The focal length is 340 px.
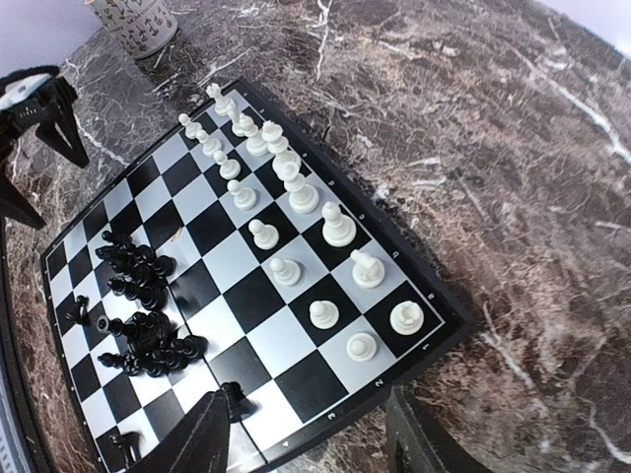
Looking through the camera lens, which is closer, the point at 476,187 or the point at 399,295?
the point at 399,295

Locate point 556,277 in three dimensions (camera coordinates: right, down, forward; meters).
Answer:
(0.158, 0.025, 0.172)

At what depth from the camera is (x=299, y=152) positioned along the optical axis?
235 millimetres

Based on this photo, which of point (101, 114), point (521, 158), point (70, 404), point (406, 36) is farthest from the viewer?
point (101, 114)

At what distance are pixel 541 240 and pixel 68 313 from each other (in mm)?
371

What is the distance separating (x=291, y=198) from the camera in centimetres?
21.6

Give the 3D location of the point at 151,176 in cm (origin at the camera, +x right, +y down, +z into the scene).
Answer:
(-13.4, -5.2, 26.8)

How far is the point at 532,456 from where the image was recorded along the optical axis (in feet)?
0.45

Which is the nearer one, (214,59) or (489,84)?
(489,84)

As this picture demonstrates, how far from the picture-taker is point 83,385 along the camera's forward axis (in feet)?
0.69

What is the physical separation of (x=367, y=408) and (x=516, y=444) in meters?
0.10

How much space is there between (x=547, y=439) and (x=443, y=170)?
19.0 cm

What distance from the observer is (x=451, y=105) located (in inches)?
9.30

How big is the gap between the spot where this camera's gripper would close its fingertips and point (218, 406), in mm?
27

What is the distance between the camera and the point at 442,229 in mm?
205

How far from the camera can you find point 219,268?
0.710 feet

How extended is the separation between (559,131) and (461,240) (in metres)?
0.13

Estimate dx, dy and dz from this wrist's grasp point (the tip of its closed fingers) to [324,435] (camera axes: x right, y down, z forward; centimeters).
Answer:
(1.0, 5.6, 7.0)

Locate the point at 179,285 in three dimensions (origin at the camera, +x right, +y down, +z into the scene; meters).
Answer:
(-0.087, 0.033, 0.220)

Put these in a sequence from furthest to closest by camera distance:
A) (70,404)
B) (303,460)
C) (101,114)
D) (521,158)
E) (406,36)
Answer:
(101,114) > (406,36) > (70,404) > (521,158) > (303,460)

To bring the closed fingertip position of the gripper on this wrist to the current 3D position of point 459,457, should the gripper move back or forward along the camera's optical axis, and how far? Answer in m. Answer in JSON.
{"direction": "back", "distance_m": 0.037}

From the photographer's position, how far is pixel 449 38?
264 millimetres

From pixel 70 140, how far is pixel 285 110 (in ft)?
0.72

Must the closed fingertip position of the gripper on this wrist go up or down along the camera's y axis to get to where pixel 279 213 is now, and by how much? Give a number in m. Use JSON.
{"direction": "up", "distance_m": 0.068}

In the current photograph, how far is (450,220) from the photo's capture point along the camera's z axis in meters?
0.20

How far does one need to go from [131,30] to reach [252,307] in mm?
395

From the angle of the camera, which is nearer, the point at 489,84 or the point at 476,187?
the point at 476,187
